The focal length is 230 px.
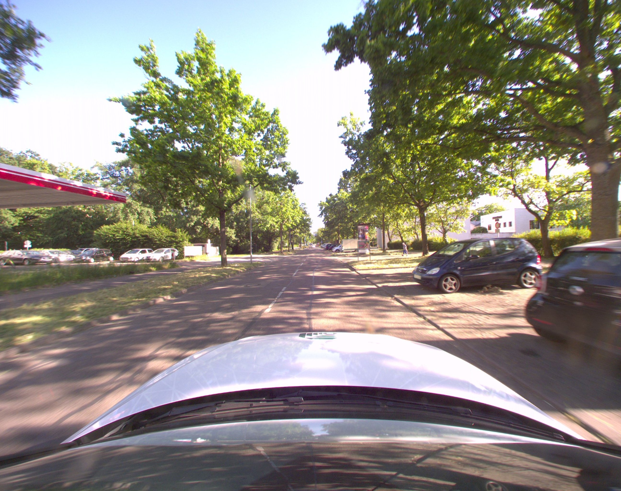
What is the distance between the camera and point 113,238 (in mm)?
27527

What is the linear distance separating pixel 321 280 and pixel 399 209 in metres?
19.4

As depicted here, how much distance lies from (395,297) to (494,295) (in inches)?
104

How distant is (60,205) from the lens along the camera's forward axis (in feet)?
56.1

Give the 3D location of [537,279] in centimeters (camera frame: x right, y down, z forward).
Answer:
(334, 52, 349)

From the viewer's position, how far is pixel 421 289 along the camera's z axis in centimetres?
762

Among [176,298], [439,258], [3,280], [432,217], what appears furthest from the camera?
[432,217]

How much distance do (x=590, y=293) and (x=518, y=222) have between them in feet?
236

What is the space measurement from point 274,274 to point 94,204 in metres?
14.9

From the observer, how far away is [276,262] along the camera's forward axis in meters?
23.3

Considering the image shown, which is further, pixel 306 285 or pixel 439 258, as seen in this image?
pixel 306 285

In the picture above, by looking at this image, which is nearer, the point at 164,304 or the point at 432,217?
the point at 164,304

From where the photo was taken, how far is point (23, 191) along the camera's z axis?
13146 millimetres

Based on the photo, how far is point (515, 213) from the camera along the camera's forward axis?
5769cm

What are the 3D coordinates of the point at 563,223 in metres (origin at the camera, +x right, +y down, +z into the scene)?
(17.82, -1.45, 16.65)

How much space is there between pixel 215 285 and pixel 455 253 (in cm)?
944

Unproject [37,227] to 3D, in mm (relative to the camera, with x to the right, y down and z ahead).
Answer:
(-65805, -3776, 55031)

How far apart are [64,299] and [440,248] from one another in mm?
12479

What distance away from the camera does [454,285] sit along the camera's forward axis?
7.05 metres

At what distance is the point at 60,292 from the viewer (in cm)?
895

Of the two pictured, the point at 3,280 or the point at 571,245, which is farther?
the point at 3,280

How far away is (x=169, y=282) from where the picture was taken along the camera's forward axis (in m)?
10.5

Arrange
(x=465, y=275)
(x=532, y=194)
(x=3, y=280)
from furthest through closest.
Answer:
1. (x=532, y=194)
2. (x=3, y=280)
3. (x=465, y=275)
